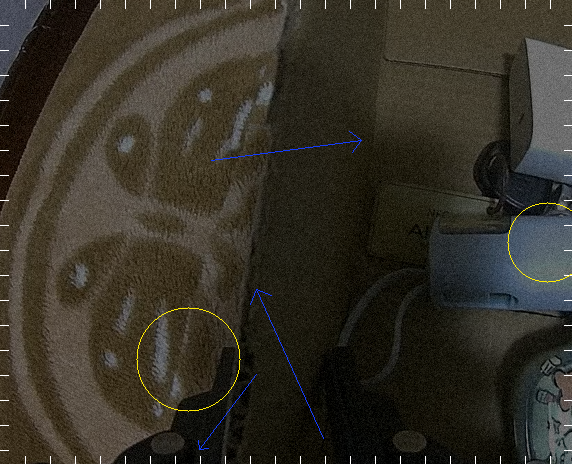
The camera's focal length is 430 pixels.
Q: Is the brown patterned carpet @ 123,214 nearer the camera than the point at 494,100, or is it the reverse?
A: the point at 494,100
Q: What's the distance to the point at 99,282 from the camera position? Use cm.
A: approximately 21.2cm
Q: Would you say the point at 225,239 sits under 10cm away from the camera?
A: no
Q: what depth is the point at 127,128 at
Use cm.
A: approximately 23.0cm
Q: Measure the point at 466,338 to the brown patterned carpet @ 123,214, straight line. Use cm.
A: approximately 17.5cm
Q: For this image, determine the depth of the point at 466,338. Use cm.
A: approximately 14.7cm
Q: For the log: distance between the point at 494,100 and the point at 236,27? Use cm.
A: approximately 14.6cm
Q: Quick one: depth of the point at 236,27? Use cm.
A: approximately 22.6cm
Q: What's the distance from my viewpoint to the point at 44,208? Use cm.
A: approximately 23.6cm
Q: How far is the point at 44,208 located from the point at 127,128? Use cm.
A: approximately 7.4cm
